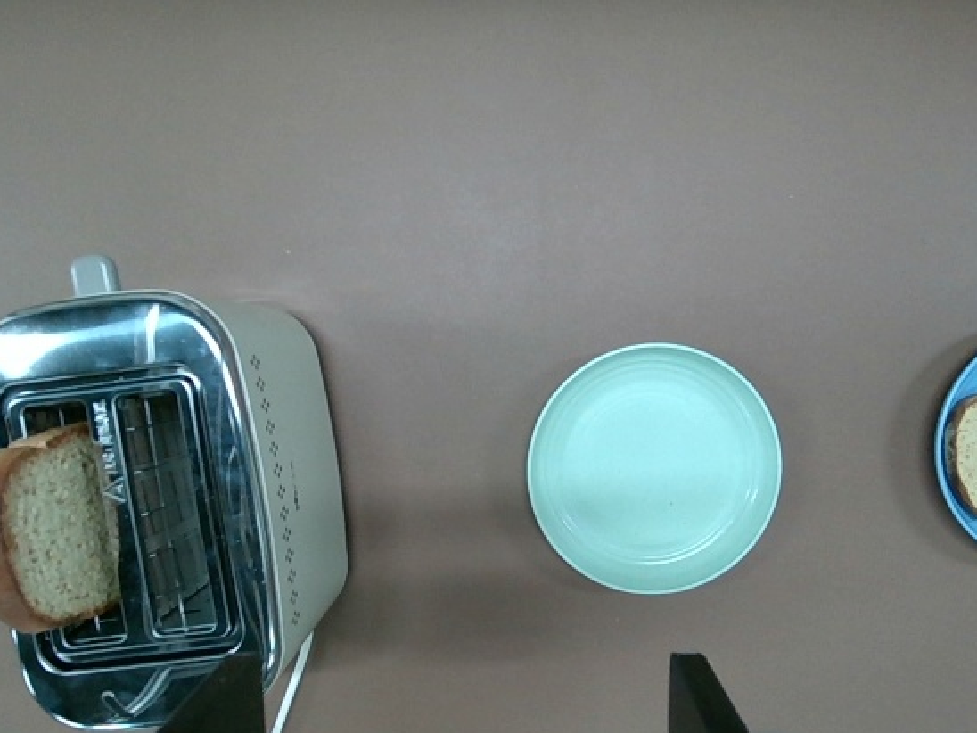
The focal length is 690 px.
Should the gripper head left in the camera's view if it wants to get sideways closer to the toaster?
yes
Reading the camera's view from left to right, is the gripper reached before the toaster?
no
